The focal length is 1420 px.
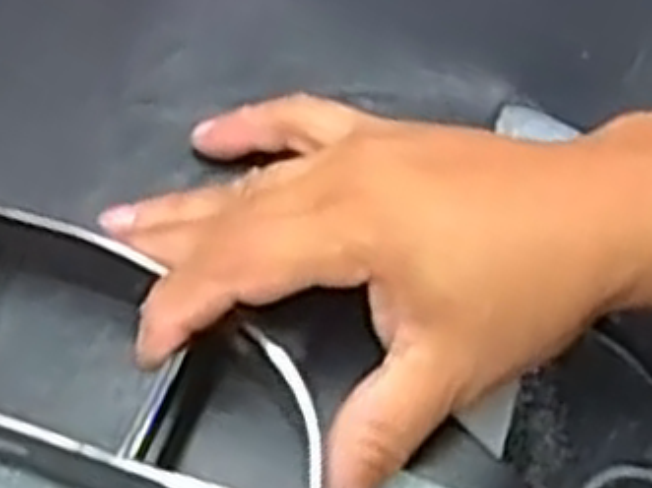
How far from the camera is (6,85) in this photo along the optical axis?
48.4cm

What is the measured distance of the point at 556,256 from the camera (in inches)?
15.53

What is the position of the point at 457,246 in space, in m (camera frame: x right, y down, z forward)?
(0.036, 0.001, 0.390)

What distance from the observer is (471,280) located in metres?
0.392

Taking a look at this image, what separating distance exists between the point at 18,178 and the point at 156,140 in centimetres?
4.8

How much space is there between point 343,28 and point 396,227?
4.92 inches

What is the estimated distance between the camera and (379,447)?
1.306 ft

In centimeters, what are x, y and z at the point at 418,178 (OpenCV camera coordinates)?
(2.5, -1.8, 39.3)

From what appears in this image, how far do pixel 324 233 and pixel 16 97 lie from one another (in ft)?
0.492

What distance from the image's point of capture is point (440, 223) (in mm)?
389

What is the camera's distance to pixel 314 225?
0.385 metres

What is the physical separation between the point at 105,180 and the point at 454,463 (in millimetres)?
147

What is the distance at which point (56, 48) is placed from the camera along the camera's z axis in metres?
0.490

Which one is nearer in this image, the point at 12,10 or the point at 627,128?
the point at 627,128

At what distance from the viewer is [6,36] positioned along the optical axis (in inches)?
19.40

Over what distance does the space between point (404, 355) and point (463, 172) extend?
0.054 meters

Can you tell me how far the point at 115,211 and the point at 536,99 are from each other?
0.480 ft

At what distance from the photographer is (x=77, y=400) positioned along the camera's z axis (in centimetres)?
43.0

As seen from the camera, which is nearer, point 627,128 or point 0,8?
point 627,128

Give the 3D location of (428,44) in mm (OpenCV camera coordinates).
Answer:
(35, -68, 488)
